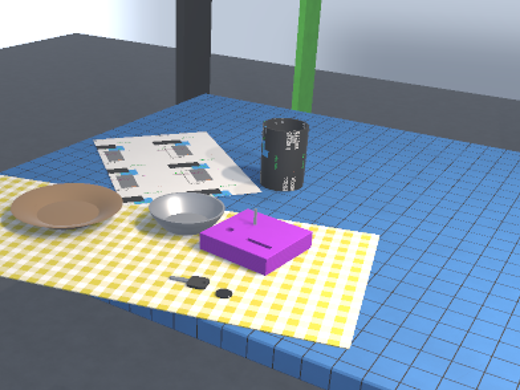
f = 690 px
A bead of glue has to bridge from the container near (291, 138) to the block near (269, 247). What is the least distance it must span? 12.9 centimetres
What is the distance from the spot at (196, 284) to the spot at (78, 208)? 25.8 centimetres
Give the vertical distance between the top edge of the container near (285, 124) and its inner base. 9.1 centimetres
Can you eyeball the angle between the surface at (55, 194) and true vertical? 67 degrees
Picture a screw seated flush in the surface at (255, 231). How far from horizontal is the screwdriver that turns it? 90 degrees
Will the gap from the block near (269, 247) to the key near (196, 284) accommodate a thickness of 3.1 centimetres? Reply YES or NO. YES
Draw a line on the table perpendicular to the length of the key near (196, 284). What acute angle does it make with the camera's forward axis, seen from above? 16 degrees
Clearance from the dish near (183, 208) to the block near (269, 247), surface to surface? 0.8 centimetres
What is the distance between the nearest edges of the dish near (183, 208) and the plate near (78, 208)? 3.9 centimetres
